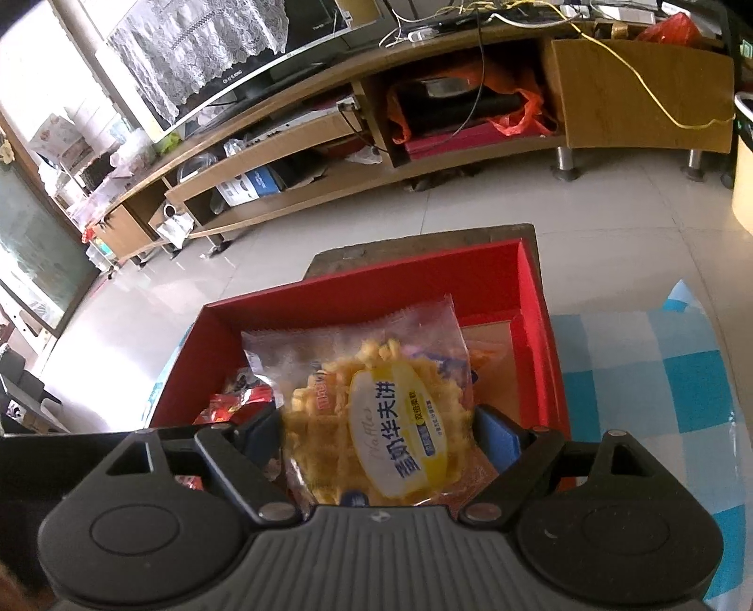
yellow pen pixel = not visible
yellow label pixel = (377, 414)
